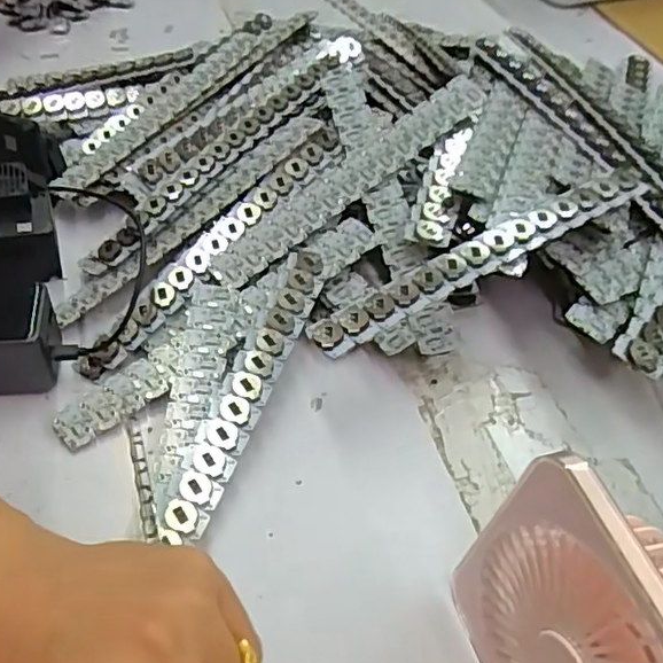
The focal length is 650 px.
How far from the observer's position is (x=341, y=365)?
440 millimetres

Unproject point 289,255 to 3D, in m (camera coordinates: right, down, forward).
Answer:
(-0.033, -0.049, 0.458)

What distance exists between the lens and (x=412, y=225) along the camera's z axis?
1.520ft

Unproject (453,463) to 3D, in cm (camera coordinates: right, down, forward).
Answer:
(7.0, 8.2, 39.6)

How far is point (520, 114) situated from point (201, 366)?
12.63 inches

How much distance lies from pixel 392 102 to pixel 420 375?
0.257 m

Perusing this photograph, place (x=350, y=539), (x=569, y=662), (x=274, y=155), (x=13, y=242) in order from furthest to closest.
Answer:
(x=274, y=155), (x=13, y=242), (x=350, y=539), (x=569, y=662)

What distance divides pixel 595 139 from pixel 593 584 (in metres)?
0.368

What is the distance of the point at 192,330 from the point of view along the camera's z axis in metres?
0.414

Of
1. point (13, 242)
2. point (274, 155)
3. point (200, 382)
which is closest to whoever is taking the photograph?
point (200, 382)

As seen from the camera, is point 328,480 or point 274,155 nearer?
point 328,480

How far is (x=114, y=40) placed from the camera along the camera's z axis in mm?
752

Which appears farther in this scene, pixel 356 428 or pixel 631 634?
pixel 356 428

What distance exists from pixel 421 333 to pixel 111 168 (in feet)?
0.913

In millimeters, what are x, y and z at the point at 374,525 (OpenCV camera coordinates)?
(22, 111, 359)

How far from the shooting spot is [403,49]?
0.630 m

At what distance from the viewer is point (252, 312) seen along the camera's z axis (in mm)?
429

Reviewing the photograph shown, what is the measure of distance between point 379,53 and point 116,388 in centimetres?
40.3

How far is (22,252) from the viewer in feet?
1.452

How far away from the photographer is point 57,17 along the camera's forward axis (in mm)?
761

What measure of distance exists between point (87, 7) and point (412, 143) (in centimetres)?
50.5

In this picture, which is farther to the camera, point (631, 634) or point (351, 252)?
point (351, 252)

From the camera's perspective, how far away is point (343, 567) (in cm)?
34.0
